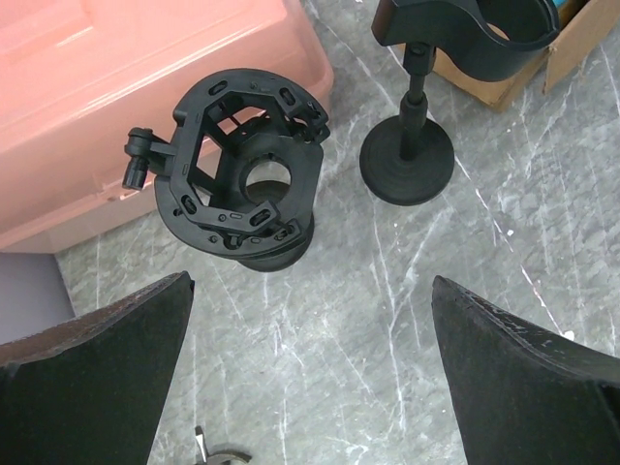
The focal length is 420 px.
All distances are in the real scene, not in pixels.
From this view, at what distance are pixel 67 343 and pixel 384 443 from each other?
1.423 ft

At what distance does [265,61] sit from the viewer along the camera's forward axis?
355mm

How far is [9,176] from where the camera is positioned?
1.207 feet

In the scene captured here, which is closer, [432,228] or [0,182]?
[0,182]

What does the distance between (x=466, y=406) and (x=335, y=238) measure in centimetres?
38.6

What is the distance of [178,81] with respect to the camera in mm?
343

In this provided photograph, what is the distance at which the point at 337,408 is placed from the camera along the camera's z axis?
459 mm

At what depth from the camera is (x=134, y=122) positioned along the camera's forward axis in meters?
0.363

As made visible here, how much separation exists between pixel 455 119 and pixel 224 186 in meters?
0.344

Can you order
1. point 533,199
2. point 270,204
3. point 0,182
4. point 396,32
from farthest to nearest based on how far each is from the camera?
1. point 533,199
2. point 0,182
3. point 396,32
4. point 270,204

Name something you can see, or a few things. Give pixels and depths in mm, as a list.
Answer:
- shock mount (241, 170): 264 mm

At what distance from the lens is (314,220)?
50.1 cm

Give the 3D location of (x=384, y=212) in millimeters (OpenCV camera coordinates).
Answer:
(87, -23, 489)

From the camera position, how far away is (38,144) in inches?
13.74

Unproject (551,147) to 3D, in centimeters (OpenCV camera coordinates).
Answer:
(27.9, -9.8, 46.8)

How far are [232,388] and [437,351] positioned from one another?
23.7 cm

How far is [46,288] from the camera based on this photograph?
0.534m

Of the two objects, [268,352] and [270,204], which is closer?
[270,204]
